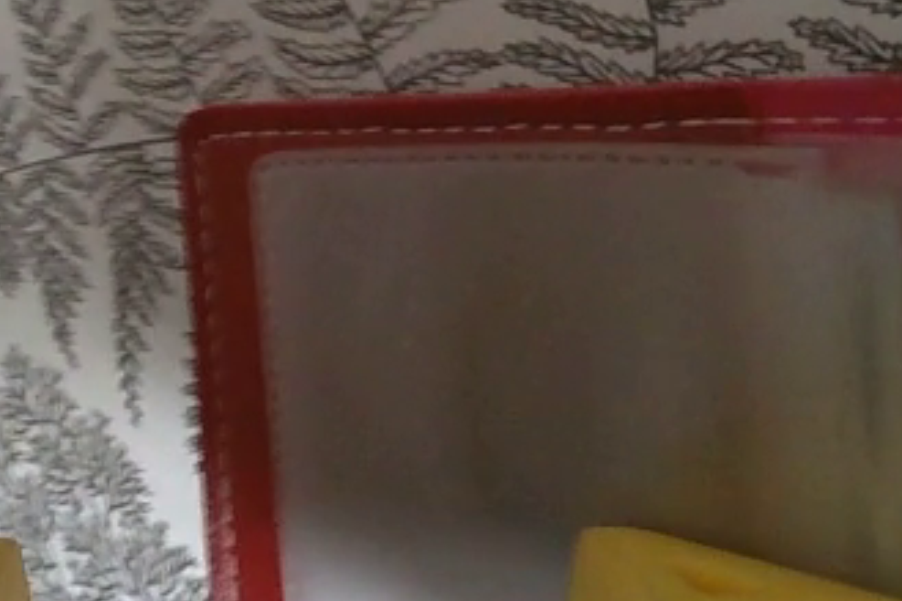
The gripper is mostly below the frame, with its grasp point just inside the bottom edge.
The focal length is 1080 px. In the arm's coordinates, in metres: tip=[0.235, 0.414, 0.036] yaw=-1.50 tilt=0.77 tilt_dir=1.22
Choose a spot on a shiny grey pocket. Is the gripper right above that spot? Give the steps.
Shiny grey pocket: at (588, 341)
Where the gripper would land: (413, 517)
Gap right in the picture ≈ 0.018 m
Gap up in the picture ≈ 0.021 m
Picture right, in the arm's axes = (cos(yaw), sin(yaw)) = (cos(-1.50), sin(-1.50)) = (0.071, -0.997)
Picture up, in the arm's axes = (-sin(yaw), cos(yaw)) = (0.997, 0.071)
Move = gap right × picture right + gap up × picture up = 0.018 × (0.071, -0.997) + 0.021 × (0.997, 0.071) = (0.022, -0.016) m
New position = tip + move = (0.235, 0.414) + (0.022, -0.016) = (0.257, 0.398) m
Length of the move = √(0.022² + (-0.016)²) = 0.027 m
Lined up (within 0.02 m)? 0.027 ≥ 0.02, so no
